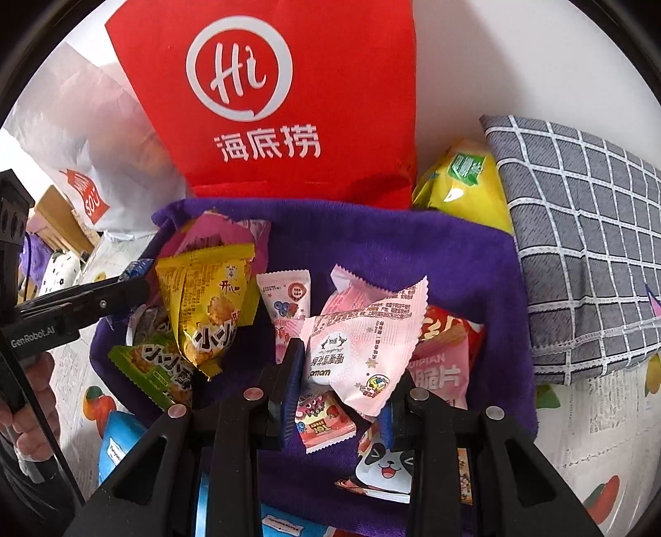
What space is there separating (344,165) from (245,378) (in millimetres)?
169

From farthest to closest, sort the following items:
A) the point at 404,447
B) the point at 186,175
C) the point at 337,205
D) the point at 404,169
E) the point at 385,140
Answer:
the point at 186,175 → the point at 337,205 → the point at 404,169 → the point at 385,140 → the point at 404,447

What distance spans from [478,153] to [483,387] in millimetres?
198

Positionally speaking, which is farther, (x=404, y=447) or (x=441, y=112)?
(x=441, y=112)

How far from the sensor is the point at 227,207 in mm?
226

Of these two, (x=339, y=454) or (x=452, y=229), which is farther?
(x=452, y=229)

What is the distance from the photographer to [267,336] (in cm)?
17.6

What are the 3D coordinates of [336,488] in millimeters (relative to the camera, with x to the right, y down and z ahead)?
(0, 122, 113)

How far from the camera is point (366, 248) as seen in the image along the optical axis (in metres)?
0.201

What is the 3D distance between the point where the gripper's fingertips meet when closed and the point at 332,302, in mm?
35

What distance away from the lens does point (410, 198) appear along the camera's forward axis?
0.192 meters

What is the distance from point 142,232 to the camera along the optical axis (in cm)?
26.9

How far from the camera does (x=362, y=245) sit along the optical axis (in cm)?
20.2

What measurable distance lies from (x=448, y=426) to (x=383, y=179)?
0.543ft

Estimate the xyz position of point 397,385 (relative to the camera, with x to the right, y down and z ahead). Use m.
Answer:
(0.021, 0.036, 0.082)

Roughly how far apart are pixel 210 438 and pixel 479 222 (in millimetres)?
212

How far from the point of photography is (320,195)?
7.93 inches

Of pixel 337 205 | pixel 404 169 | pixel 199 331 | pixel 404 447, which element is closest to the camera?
pixel 404 447

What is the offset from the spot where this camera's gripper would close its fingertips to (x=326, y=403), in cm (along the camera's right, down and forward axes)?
(-0.7, 3.2, 0.2)

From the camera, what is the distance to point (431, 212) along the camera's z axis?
0.181 metres

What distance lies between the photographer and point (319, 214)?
7.95 inches

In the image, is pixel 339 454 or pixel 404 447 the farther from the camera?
pixel 339 454

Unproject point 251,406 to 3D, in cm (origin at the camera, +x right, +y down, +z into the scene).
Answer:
(-2.7, 4.0, 7.2)

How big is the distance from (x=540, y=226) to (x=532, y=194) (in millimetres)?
28

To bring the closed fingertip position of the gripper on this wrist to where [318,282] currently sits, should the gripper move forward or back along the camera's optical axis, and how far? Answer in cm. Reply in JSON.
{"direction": "forward", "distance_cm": 6.6}

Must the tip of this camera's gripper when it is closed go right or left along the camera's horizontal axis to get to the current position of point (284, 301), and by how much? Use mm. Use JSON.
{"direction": "left", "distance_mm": 35}

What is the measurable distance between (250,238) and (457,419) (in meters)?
0.171
